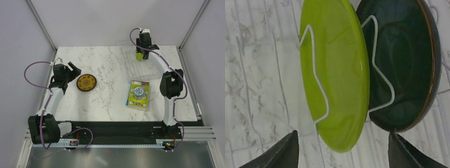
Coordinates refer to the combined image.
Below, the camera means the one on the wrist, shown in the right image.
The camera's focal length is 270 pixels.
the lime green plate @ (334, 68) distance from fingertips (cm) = 8.4
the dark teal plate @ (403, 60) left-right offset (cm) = right: 5.1
